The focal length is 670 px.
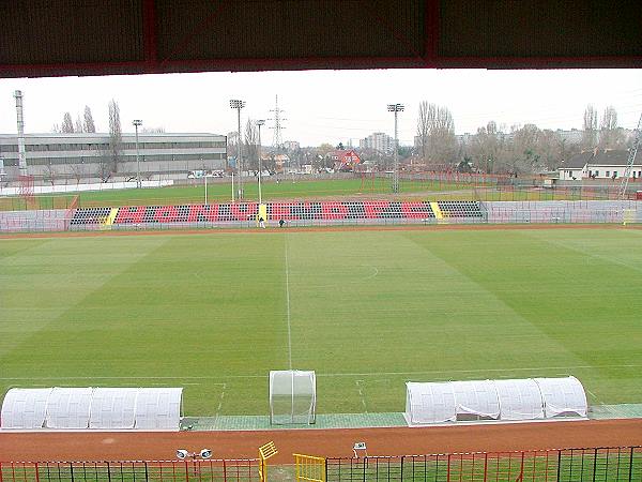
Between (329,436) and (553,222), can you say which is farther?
(553,222)

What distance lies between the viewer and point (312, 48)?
44.2 ft

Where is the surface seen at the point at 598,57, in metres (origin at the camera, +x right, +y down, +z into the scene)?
(5.76, -3.80, 13.79)

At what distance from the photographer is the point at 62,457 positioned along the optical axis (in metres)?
13.8

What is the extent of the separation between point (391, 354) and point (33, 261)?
25.1 metres

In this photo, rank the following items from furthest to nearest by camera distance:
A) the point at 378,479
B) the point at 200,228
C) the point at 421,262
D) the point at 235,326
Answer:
the point at 200,228
the point at 421,262
the point at 235,326
the point at 378,479

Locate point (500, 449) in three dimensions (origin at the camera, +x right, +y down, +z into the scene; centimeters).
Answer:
(379, 440, 1405)

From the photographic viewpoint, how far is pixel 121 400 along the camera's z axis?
1516 cm

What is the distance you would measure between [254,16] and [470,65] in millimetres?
4570

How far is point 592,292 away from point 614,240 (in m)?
17.3

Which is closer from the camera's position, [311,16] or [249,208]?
[311,16]

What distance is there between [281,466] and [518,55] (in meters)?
9.66

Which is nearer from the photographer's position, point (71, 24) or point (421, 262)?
point (71, 24)

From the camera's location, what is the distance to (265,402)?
16703mm

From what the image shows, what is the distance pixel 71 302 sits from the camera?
27031mm

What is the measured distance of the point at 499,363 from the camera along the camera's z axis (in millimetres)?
19203

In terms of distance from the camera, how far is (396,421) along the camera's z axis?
15.5 meters

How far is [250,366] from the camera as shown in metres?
19.2

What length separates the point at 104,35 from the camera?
13.2 m

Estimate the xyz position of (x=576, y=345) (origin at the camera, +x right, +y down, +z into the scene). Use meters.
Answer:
(7.96, 3.25, 20.73)

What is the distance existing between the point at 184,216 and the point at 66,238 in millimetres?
11827

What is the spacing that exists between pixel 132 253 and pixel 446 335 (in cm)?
2403

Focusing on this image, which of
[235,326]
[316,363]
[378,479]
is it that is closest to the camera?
[378,479]
